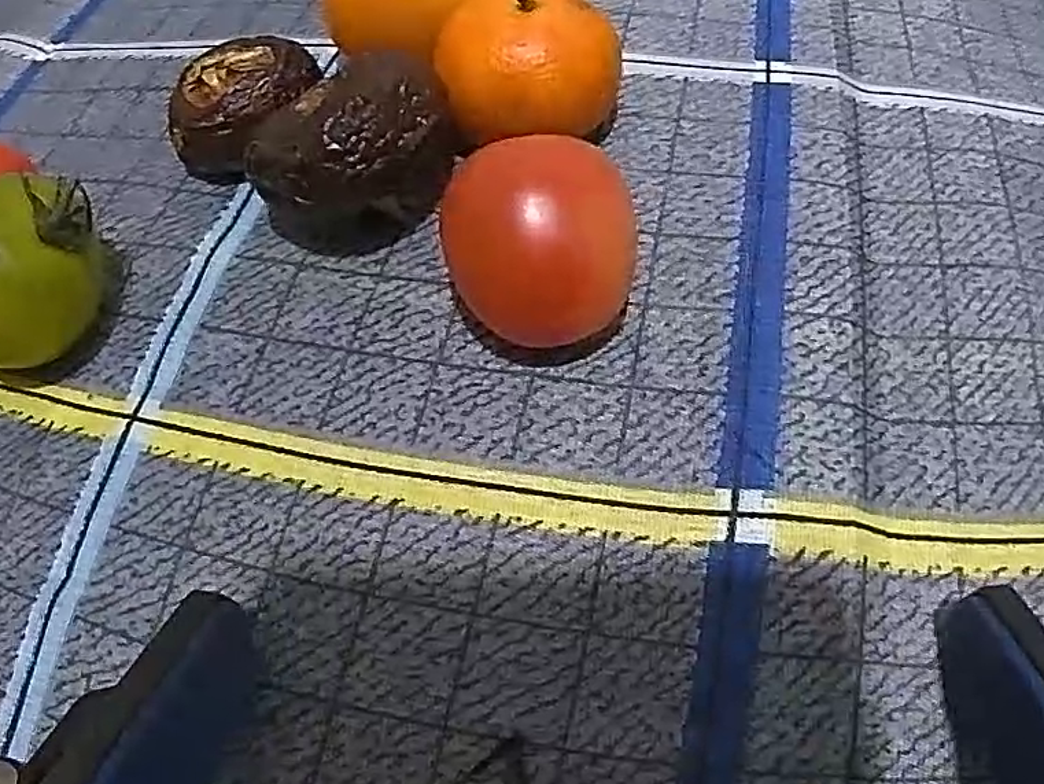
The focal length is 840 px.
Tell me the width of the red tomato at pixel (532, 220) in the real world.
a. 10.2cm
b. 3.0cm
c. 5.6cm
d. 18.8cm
b. 3.0cm
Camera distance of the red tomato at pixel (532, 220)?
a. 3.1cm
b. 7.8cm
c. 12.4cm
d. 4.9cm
c. 12.4cm
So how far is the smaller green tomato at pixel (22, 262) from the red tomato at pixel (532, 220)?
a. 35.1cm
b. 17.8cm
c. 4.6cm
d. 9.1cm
d. 9.1cm
